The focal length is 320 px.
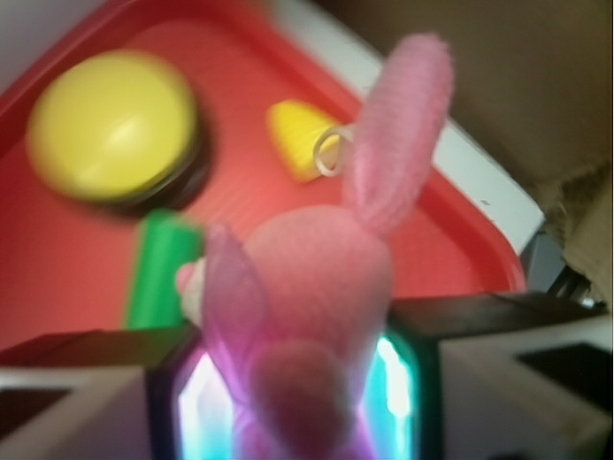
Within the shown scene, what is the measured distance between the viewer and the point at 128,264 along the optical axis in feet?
0.536

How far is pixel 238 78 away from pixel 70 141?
3.76 inches

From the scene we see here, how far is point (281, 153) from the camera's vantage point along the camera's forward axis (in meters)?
0.177

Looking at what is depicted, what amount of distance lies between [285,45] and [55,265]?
0.563 feet

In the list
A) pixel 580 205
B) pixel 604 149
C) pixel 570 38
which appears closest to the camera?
pixel 570 38

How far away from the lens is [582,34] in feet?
0.384

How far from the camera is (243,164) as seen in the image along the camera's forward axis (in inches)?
6.86

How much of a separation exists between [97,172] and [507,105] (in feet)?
0.712

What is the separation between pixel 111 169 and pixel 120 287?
0.063 metres

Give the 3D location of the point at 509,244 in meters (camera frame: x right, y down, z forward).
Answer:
(0.121, 0.006, 0.170)

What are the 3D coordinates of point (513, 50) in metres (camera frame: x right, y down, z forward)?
(0.113, -0.093, 0.148)

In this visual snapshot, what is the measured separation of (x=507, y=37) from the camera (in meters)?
0.146

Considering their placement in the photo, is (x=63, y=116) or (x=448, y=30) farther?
(x=448, y=30)

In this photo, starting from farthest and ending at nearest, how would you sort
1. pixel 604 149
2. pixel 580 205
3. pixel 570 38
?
pixel 580 205
pixel 604 149
pixel 570 38

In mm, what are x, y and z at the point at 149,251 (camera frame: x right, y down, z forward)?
(-63, 8, 140)

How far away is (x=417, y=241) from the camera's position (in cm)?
18.0

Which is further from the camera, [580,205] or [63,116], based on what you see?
[580,205]

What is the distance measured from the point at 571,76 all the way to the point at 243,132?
16.7 cm

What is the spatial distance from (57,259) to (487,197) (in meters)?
0.249

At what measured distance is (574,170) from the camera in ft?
0.549

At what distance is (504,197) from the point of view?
191 mm

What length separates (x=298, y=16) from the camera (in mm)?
193

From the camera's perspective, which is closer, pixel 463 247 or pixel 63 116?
pixel 63 116
